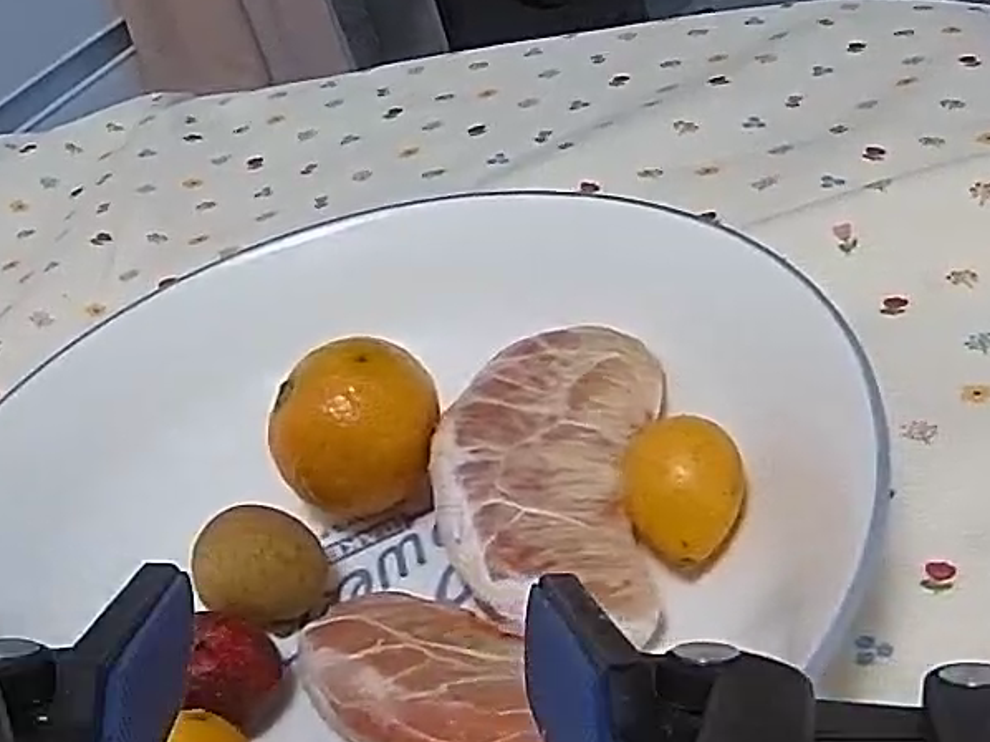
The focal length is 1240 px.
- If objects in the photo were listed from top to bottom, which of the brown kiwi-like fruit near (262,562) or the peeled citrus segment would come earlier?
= the brown kiwi-like fruit
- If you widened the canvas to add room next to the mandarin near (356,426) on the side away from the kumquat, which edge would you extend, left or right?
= left
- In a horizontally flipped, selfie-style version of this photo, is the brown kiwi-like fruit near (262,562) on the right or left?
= right
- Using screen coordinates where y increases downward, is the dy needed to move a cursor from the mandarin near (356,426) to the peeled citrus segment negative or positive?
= positive
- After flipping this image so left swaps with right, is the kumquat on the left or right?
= left
